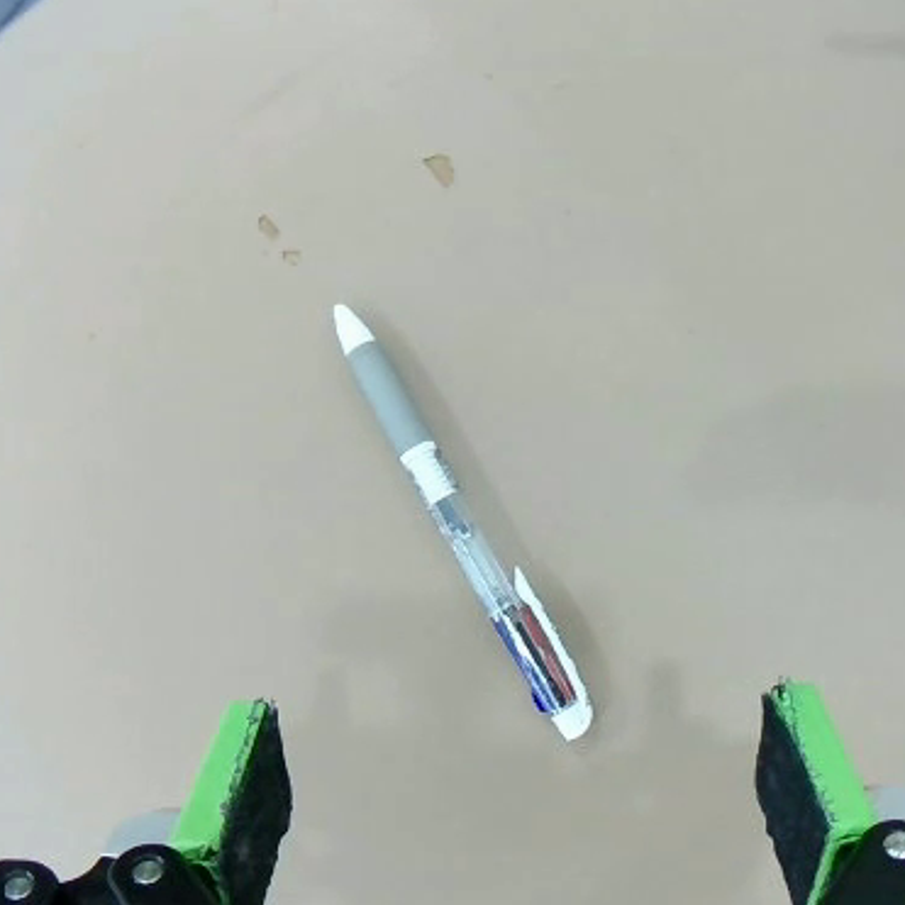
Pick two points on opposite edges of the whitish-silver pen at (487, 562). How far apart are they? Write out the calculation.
Real size ≈ 13.8 cm
Endpoints: (345, 306), (582, 732)
Apparent size = √((582 - 345)² + (732 - 306)²) = 487 px
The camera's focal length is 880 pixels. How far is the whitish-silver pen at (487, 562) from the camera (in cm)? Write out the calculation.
Distance from the camera = focal length · real size / apparent size = 880 · 13.8 / 487 = 24.9 cm
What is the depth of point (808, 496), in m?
0.236
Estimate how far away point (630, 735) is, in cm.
23.6
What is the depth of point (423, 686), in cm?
24.5
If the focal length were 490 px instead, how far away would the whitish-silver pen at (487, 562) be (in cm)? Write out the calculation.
Distance from the camera = focal length · real size / apparent size = 490 · 13.8 / 487 = 13.9 cm
